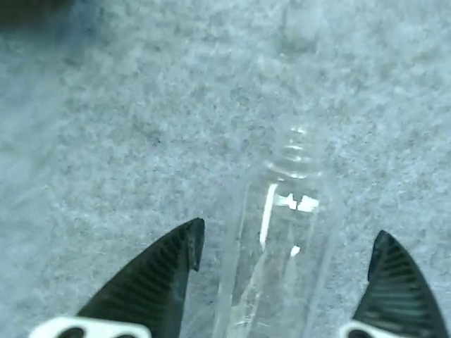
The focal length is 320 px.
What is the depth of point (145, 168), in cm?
13.4
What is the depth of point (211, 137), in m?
0.130
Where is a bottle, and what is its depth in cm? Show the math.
Pixel: (279, 244)
Edges: (231, 224), (333, 250)
Size in pixels = √((333 − 231)² + (250 − 224)²) = 105 px
Physical size ≈ 5.1 cm
Depth = focal length × physical size ÷ size in pixels = 320 × 5.1 ÷ 105 = 15.5 cm
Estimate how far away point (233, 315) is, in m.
0.161
